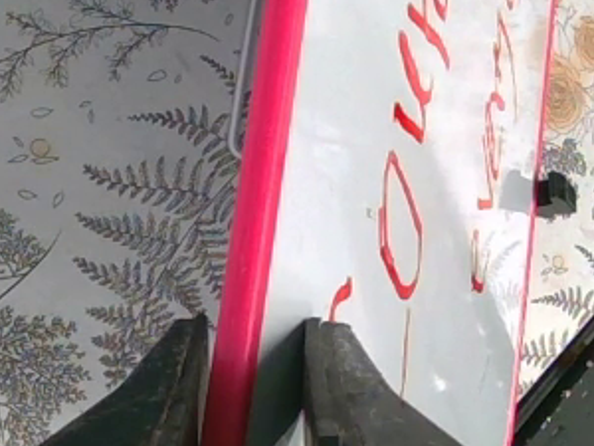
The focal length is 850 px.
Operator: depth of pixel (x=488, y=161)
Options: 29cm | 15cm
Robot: 29cm
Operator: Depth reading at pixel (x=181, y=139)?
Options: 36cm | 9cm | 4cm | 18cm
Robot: 36cm
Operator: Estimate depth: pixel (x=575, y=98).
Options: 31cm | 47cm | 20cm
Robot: 47cm
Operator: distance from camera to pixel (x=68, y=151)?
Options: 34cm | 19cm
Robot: 34cm
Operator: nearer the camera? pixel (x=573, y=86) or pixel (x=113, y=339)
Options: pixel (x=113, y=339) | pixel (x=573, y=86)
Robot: pixel (x=113, y=339)
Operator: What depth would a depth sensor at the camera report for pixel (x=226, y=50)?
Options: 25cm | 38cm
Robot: 38cm
